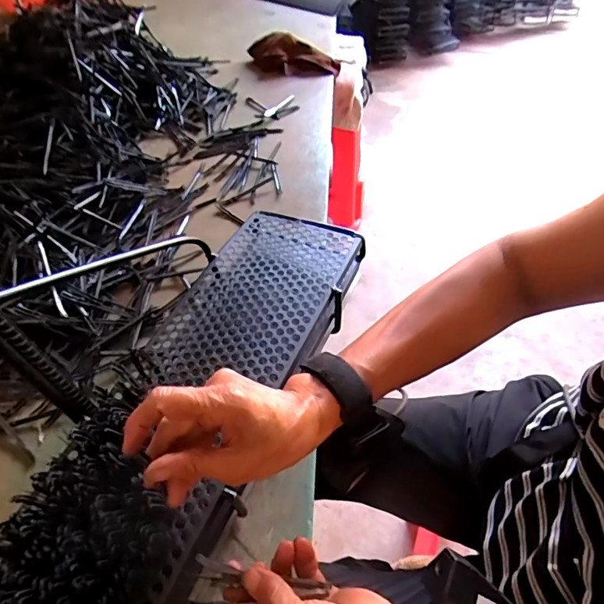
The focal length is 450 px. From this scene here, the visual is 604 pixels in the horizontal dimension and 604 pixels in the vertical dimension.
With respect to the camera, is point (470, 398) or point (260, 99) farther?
point (260, 99)

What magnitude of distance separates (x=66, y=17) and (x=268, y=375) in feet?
2.129

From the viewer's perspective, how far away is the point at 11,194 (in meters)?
0.582

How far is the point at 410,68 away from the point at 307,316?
1.726 meters

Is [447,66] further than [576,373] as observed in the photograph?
Yes

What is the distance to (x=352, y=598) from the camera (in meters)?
0.292

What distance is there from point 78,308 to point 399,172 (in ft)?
4.820

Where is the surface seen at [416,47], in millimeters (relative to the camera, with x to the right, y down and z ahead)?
(453, -1006, 1768)

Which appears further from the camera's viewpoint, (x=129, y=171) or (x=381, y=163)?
(x=381, y=163)

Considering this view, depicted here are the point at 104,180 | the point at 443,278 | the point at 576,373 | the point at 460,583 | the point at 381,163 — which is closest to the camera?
the point at 460,583

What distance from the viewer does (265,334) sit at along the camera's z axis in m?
0.437

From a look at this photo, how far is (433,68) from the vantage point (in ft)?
5.834

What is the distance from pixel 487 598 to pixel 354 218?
1.199m

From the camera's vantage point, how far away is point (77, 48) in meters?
0.670

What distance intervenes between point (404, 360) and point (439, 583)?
5.61 inches

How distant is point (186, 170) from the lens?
2.367 feet

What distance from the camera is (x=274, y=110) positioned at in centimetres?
79.3

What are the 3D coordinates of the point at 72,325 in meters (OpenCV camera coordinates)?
(-0.270, 0.027, 0.525)

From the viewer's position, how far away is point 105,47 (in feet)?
2.301

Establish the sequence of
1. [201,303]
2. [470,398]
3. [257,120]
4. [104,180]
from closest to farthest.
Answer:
[201,303], [470,398], [104,180], [257,120]

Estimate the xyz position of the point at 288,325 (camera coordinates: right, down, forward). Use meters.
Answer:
(-0.014, 0.023, 0.442)

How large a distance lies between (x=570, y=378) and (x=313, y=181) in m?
0.865

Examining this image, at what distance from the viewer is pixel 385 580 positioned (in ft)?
1.506
